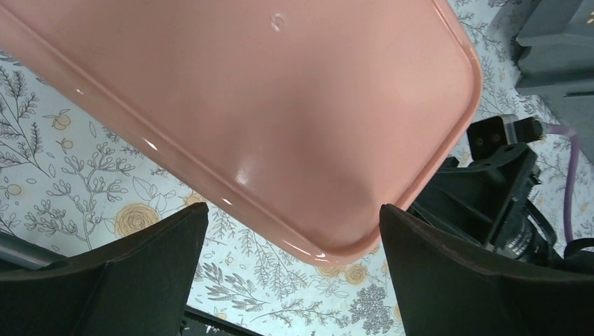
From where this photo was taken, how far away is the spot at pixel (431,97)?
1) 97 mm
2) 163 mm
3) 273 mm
2) 163 mm
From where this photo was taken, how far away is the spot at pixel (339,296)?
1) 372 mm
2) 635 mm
1) 372 mm
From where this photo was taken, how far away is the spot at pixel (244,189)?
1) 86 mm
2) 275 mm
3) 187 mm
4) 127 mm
4) 127 mm
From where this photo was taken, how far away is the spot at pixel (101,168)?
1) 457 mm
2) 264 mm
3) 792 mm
2) 264 mm
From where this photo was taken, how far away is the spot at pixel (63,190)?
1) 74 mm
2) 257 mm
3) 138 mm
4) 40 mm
2) 257 mm
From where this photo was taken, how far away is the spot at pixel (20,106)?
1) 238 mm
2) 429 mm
1) 238 mm
